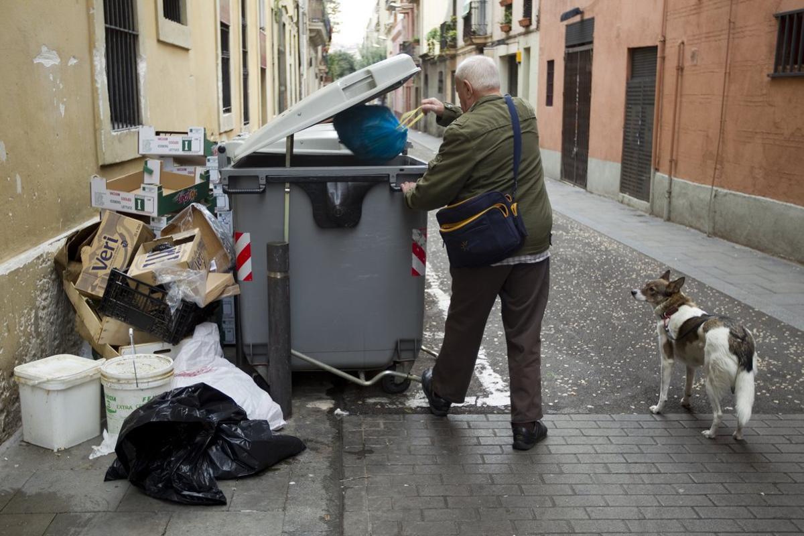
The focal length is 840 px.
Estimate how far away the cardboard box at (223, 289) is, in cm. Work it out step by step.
Edge pixels: (205, 290), (239, 290)
Real size ≈ 19.5 cm
Apparent size = 239 - 205 = 34 px
Distance = focal length · real size / apparent size = 840 · 19.5 / 34 = 481.8 cm
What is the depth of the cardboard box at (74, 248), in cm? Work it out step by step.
Edge pixels: (85, 226), (61, 283)
Real size ≈ 36.8 cm
Apparent size = √((85 - 61)² + (283 - 226)²) = 62 px
Distance = focal length · real size / apparent size = 840 · 36.8 / 62 = 498.6 cm
